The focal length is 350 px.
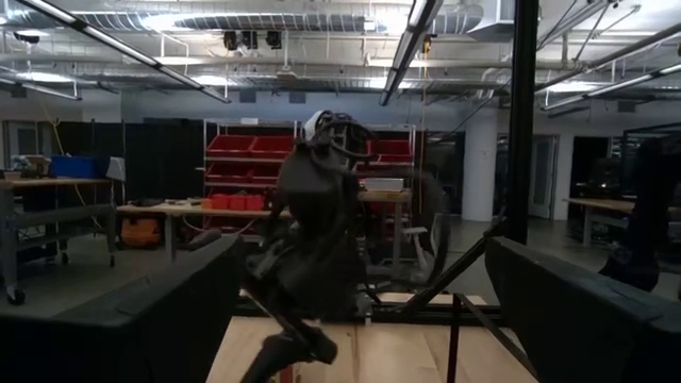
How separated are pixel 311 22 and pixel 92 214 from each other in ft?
9.962

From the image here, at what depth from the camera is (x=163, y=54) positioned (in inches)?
179.17

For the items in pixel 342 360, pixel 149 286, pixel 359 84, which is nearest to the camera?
pixel 149 286

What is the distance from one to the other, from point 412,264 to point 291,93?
3.534 metres

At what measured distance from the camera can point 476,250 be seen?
0.730 meters

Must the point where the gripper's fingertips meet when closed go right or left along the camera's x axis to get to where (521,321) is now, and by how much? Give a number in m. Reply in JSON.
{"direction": "right", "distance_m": 0.038}

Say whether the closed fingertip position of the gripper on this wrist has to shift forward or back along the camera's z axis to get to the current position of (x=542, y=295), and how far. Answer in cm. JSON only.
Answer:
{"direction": "back", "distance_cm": 2.6}

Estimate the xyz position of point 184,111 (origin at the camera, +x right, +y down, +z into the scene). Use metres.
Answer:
(-2.455, -1.297, 5.321)

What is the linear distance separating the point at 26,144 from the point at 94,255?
2.285 m

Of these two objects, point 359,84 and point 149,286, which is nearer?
point 149,286

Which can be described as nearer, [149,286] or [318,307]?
[149,286]

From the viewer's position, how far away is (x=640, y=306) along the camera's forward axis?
0.208 ft

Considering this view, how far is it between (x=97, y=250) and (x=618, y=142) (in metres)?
7.485

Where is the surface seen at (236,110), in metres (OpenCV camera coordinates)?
(-1.645, -1.312, 5.335)

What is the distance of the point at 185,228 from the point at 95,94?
3.355 m

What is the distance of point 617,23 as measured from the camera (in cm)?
374.1

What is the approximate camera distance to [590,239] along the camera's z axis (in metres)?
4.424

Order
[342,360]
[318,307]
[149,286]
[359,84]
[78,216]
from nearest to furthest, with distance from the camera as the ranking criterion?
1. [149,286]
2. [318,307]
3. [342,360]
4. [78,216]
5. [359,84]

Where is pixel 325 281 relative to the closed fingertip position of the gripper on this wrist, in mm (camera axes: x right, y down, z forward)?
(-26, 57, 194)

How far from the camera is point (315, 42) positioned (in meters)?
4.503

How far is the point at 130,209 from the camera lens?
338.0 cm

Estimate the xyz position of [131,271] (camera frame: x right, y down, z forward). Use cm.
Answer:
(-218.6, 79.8, 353.3)

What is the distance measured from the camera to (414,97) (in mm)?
5292

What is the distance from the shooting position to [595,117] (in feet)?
17.196

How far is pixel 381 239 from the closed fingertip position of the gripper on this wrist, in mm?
3133

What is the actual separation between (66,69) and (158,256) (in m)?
3.298

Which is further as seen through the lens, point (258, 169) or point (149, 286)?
point (258, 169)
